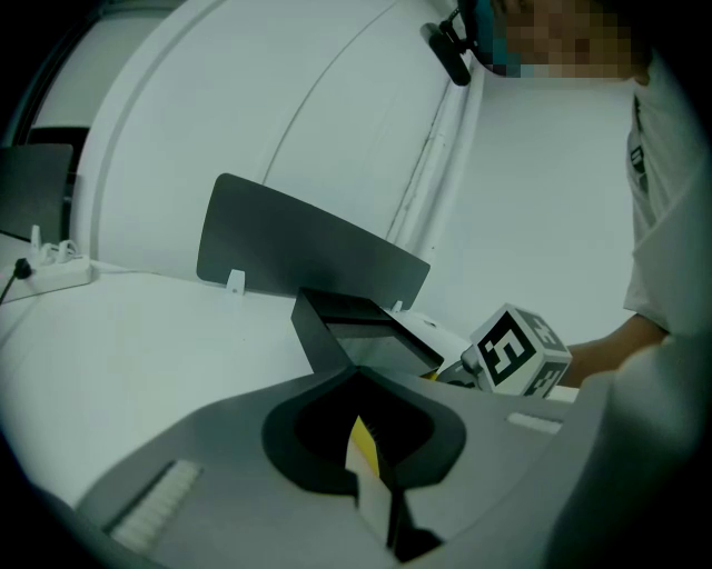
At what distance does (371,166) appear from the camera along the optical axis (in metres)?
0.534

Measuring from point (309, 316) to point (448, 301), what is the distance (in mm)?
766

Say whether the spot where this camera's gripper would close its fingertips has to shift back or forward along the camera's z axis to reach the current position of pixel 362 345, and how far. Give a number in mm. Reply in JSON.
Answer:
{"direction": "forward", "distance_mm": 149}

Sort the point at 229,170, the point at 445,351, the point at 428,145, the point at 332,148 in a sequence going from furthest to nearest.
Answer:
1. the point at 428,145
2. the point at 445,351
3. the point at 332,148
4. the point at 229,170

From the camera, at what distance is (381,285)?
0.604 metres

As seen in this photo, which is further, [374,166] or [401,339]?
[374,166]

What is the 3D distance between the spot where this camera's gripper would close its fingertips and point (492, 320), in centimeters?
13.7

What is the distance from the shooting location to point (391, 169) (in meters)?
0.581

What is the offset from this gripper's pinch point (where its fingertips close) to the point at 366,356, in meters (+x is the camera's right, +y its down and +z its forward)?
(0.007, 0.053, 0.124)

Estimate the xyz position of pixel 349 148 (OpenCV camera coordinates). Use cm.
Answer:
(-2.2, -45.2, 47.0)

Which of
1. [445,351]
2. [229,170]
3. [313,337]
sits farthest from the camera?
[445,351]

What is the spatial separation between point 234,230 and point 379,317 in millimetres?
370

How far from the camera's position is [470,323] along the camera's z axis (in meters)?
0.718

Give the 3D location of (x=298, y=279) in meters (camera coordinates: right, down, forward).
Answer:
(-0.153, -0.011, 0.431)

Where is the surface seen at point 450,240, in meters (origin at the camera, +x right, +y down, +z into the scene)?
(0.497, -0.230, 0.813)

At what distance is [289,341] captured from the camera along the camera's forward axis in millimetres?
284

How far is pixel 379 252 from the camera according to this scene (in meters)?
0.538

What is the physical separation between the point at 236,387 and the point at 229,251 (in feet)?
0.921

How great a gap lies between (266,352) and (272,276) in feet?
0.689

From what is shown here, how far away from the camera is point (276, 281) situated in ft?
1.314

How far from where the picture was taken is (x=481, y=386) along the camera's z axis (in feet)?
0.461

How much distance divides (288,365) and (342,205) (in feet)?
1.658

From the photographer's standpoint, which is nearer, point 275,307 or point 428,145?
point 275,307

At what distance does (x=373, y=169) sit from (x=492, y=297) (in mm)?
762

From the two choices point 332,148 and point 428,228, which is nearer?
point 332,148

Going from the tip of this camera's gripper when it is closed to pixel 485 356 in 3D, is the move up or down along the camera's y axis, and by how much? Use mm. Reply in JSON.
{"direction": "down", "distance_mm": 20}

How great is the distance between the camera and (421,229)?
79.2cm
